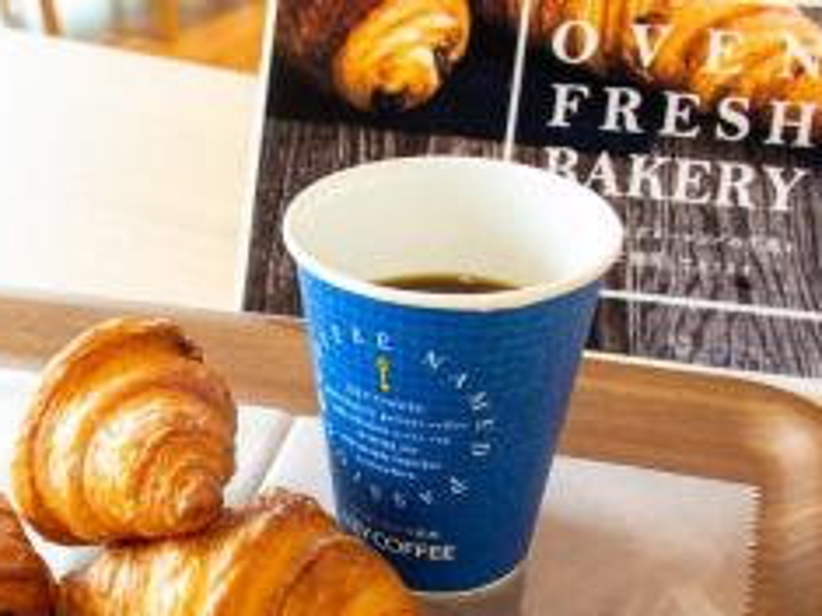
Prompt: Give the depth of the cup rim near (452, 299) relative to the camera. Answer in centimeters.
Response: 50.1

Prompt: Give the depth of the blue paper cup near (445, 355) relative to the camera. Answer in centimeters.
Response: 50.9

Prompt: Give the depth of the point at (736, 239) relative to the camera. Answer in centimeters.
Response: 62.4

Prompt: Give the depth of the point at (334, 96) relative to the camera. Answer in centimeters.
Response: 64.1

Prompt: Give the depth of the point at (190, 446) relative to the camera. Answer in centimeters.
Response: 51.9

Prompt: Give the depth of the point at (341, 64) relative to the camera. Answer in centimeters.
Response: 63.5

